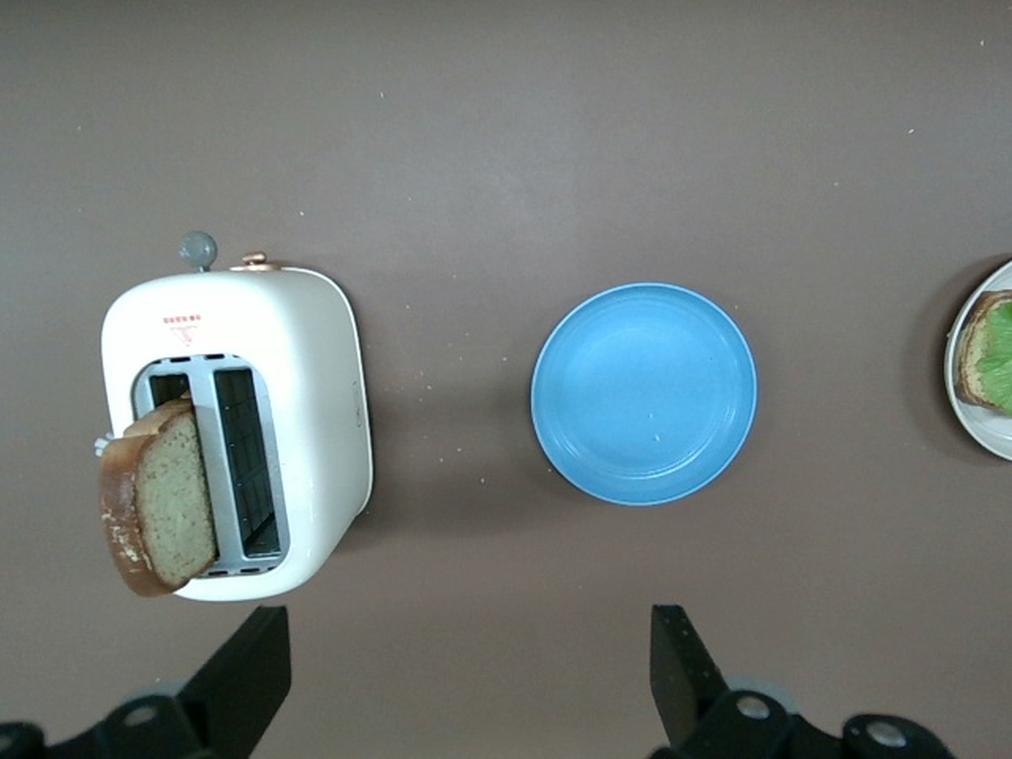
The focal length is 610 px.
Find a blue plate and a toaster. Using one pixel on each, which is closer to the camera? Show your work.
Blue plate: pixel (644, 375), depth ≈ 55.0 cm
Toaster: pixel (255, 339), depth ≈ 38.6 cm
Comparison: 38.6 < 55.0
Answer: toaster
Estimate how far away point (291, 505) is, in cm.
40.5
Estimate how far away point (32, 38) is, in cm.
50.1
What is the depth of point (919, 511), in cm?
58.3
